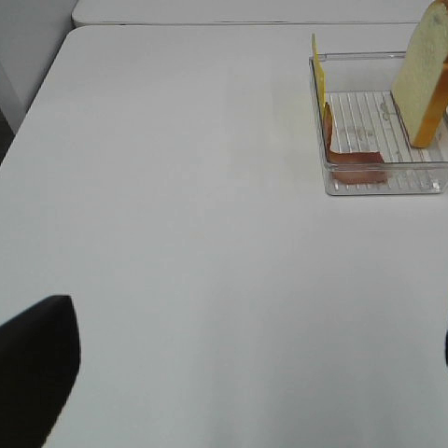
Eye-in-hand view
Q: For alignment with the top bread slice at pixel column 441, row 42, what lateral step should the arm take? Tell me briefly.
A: Roughly 179 mm right.
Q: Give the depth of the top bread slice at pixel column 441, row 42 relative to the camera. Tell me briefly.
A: Close to 449 mm.
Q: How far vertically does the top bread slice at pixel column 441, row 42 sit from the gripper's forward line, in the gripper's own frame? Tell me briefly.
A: Approximately 59 mm up.
